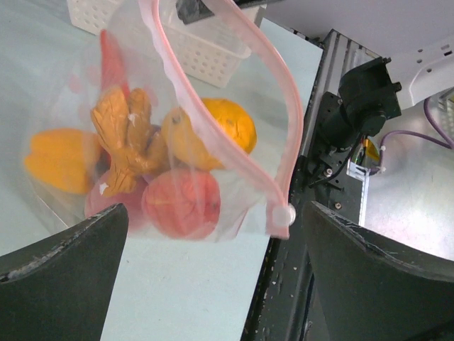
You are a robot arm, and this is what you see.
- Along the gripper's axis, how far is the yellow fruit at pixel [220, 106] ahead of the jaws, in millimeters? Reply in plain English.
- The approach depth from the fingertips to the yellow fruit at pixel [220, 106] is about 115mm.
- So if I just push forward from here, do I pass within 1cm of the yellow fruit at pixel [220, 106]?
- nope
